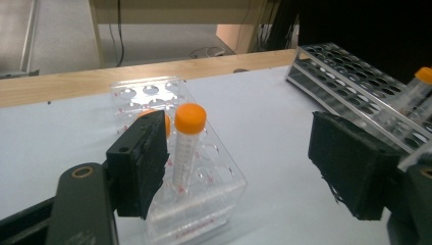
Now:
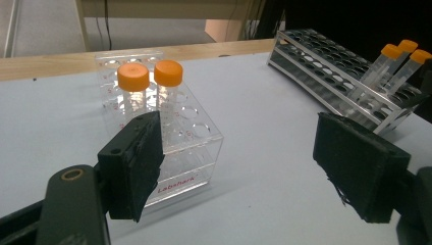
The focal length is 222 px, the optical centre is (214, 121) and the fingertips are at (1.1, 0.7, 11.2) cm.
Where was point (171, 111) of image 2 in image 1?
[191, 152]
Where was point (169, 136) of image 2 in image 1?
[189, 180]
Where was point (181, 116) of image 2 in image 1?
[202, 157]
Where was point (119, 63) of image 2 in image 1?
[135, 93]
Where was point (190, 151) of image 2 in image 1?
[212, 199]
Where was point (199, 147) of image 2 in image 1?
[222, 195]
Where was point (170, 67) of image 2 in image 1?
[193, 114]
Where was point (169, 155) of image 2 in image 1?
[192, 205]
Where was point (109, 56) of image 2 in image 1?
[125, 84]
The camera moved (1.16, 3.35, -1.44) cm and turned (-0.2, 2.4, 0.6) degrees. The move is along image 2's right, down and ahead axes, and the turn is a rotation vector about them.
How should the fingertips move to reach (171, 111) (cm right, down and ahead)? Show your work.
Same point in image 1: (191, 152)
Lens distortion: small
Corrected for the turn = (191, 152) rotated by (0.2, -2.4, -0.6) degrees = (182, 152)
Shift in y = 152 - 111 = 41 px
Pixels from centre = 152 - 121 = 31 px
Depth = (focal length · move down - pixels from centre · move ahead) / shift = (222 · 3.35 - 31 · (-1.44)) / 41 = (743.7 - (-44.64)) / 41 = 788.34 / 41 = 19.2 cm
Right of the camera = (x - centre x) · depth / focal length = (171 - 214) · 19.2 / 222 = -3.7 cm
Down from the camera = (y - centre y) · depth / focal length = (111 - 121) · 19.2 / 222 = -0.9 cm
From the fingertips = (right, down, depth) - fingertips = (-3.7, -0.9, 19.2) - (1.1, 0.7, 11.2) = (-4.8, -1.6, 8.0) cm
Between the fingers? no
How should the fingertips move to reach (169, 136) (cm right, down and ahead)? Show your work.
Same point in image 1: (189, 180)
Lens distortion: small
Corrected for the turn = (189, 180) rotated by (0.2, -2.4, -0.6) degrees = (180, 180)
Shift in y = 180 - 136 = 44 px
Pixels from centre = 180 - 121 = 59 px
Depth = (focal length · move down - pixels from centre · move ahead) / shift = (222 · 3.35 - 59 · (-1.44)) / 44 = (743.7 - (-84.96)) / 44 = 828.66 / 44 = 18.8 cm
Right of the camera = (x - centre x) · depth / focal length = (169 - 214) · 18.8 / 222 = -3.8 cm
Down from the camera = (y - centre y) · depth / focal length = (136 - 121) · 18.8 / 222 = 1.3 cm
From the fingertips = (right, down, depth) - fingertips = (-3.8, 1.3, 18.8) - (1.1, 0.7, 11.2) = (-4.9, 0.6, 7.6) cm
Between the fingers? no
